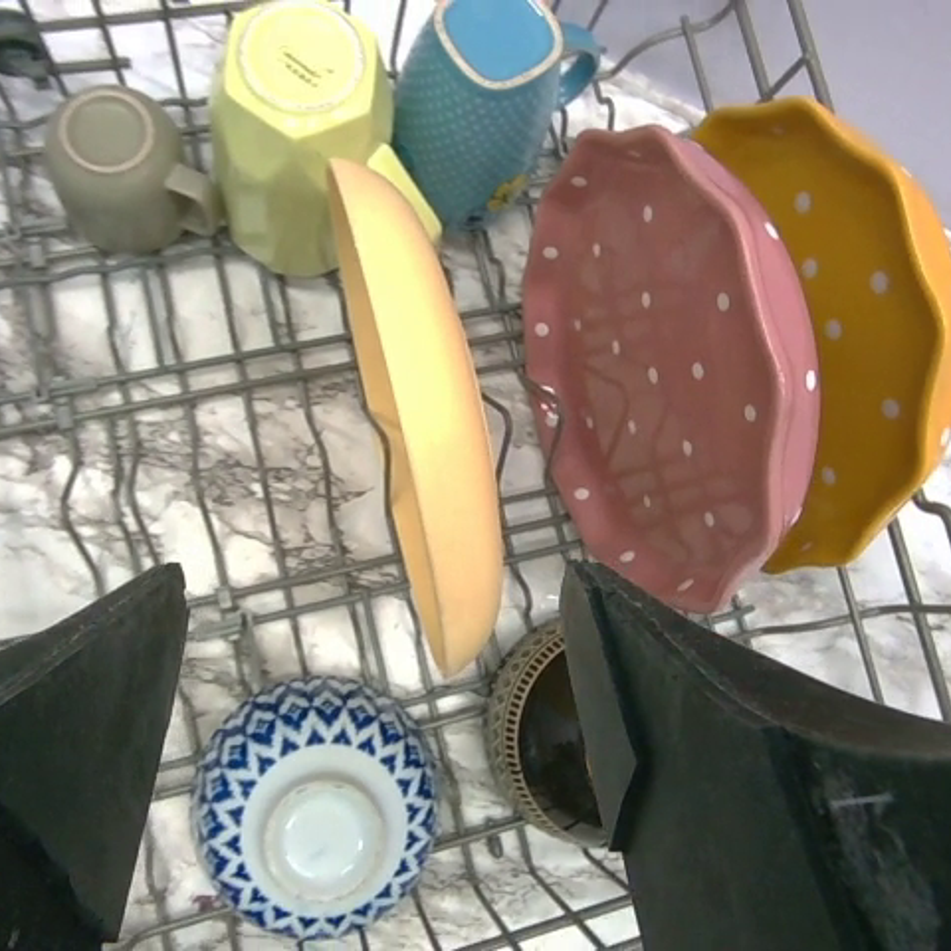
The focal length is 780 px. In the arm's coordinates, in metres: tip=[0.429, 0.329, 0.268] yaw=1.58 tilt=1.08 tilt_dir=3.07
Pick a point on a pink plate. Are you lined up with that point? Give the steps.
Pink plate: pixel (668, 325)
Going straight down, the gripper lands at: (328, 619)
Gap right in the picture ≈ 0.126 m
Gap up in the picture ≈ 0.108 m
Picture right, in the arm's axes = (cos(yaw), sin(yaw)) = (cos(1.58), sin(1.58)) = (-0.009, 1.000)
Picture up, in the arm's axes = (-sin(yaw), cos(yaw)) = (-1.000, -0.009)
Move = gap right · picture right + gap up · picture up = 0.126 · (-0.009, 1.000) + 0.108 · (-1.000, -0.009) = (-0.109, 0.125) m
Target = tip + move = (0.429, 0.329) + (-0.109, 0.125) = (0.320, 0.454) m
Length of the move = √((-0.109)² + 0.125²) = 0.166 m
Lined up (within 0.02 m)? 0.166 ≥ 0.02, so no
